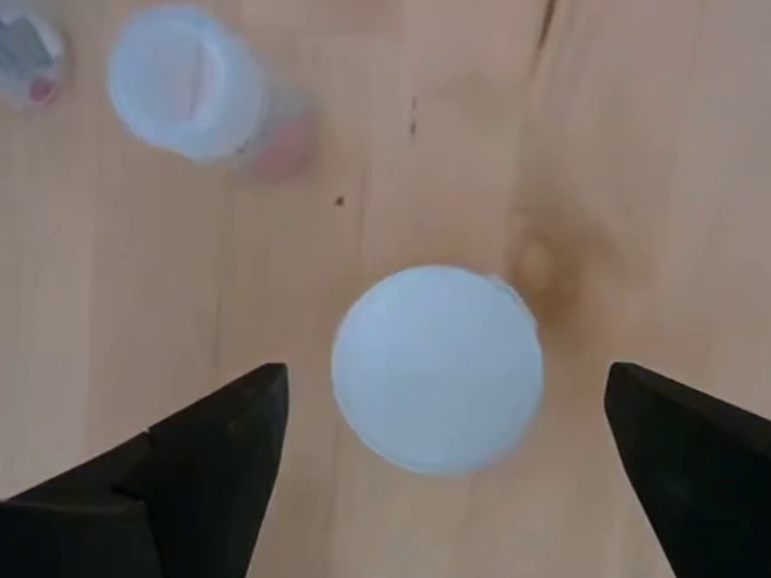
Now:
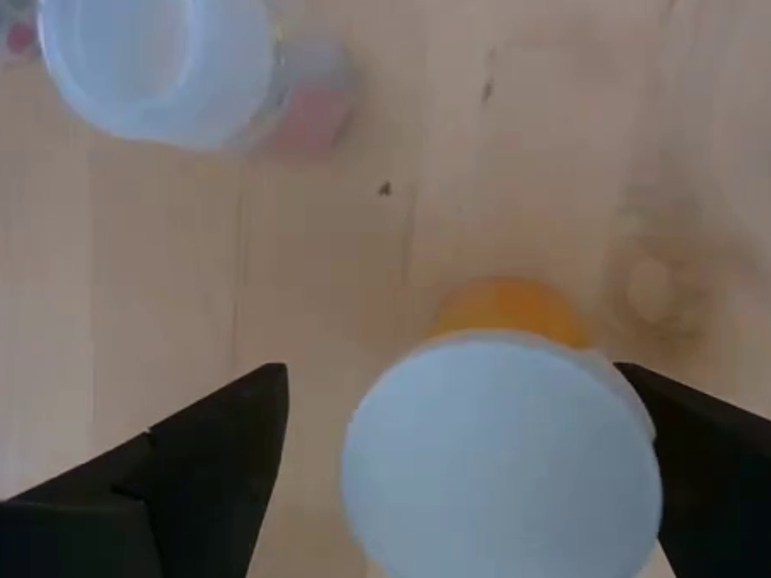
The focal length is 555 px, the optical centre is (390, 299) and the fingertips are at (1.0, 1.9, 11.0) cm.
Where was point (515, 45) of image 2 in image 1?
[428, 94]
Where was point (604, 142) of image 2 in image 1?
[497, 163]
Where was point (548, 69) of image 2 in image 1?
[454, 112]
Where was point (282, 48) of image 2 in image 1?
[269, 93]
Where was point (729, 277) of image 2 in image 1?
[591, 258]
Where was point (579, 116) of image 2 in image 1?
[478, 145]
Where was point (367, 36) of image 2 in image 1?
[324, 89]
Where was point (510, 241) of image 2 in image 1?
[435, 238]
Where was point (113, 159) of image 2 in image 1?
[120, 182]
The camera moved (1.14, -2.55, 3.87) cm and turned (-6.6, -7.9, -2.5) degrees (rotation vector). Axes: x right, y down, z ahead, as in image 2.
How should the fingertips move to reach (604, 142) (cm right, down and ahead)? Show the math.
In image 1: (497, 163)
Lens distortion: small
Corrected for the turn = (497, 163) rotated by (6.6, 7.9, 2.5) degrees = (593, 93)
Shift in y = 93 - 142 = -49 px
Pixels from centre = 93 - 299 = -206 px
Depth = (focal length * move down - pixels from centre * move ahead) / shift = (555 * (-2.55) - (-206) * 3.87) / (-49) = (-1415.25 - (-797.22)) / (-49) = -618.03 / (-49) = 12.6 cm
Right of the camera = (x - centre x) * depth / focal length = (604 - 390) * 12.6 / 555 = 4.9 cm
Down from the camera = (y - centre y) * depth / focal length = (142 - 299) * 12.6 / 555 = -3.6 cm
From the fingertips = (right, down, depth) - fingertips = (4.9, -3.6, 12.6) - (1.0, 1.9, 11.0) = (3.9, -5.5, 1.6) cm
If I closed now, would that point be between the fingertips? no
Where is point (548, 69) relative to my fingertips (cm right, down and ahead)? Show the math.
In image 1: (454, 112)
Lens distortion: small
Corrected for the turn = (454, 112) rotated by (6.6, 7.9, 2.5) degrees = (549, 36)
Shift in y = 36 - 69 = -33 px
Pixels from centre = 36 - 299 = -263 px
Depth = (focal length * move down - pixels from centre * move ahead) / shift = (555 * (-2.55) - (-263) * 3.87) / (-33) = (-1415.25 - (-1017.81)) / (-33) = -397.44 / (-33) = 12.0 cm
Right of the camera = (x - centre x) * depth / focal length = (548 - 390) * 12.0 / 555 = 3.4 cm
Down from the camera = (y - centre y) * depth / focal length = (69 - 299) * 12.0 / 555 = -5.0 cm
From the fingertips = (right, down, depth) - fingertips = (3.4, -5.0, 12.0) - (1.0, 1.9, 11.0) = (2.4, -6.9, 1.0) cm
If I closed now, would that point be between the fingertips? no
